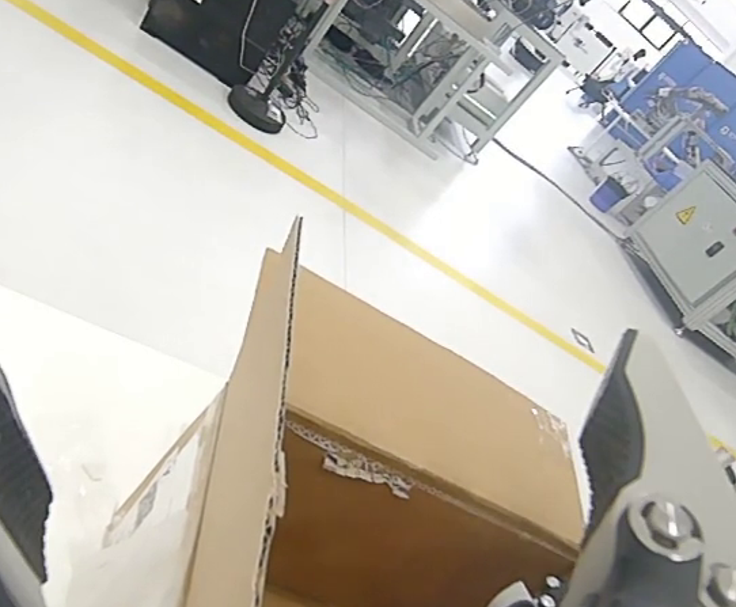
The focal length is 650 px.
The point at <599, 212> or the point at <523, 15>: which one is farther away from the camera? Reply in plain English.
The point at <599, 212>, I'd say.
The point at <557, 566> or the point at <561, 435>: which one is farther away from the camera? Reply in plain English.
The point at <561, 435>, I'd say.
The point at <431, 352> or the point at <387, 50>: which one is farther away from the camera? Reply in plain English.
The point at <387, 50>, I'd say.
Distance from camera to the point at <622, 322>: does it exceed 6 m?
Nope.
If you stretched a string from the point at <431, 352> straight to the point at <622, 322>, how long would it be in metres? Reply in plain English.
Somewhere around 3.74 m.
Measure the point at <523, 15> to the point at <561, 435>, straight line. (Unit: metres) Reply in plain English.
Straight line: 4.15 m.
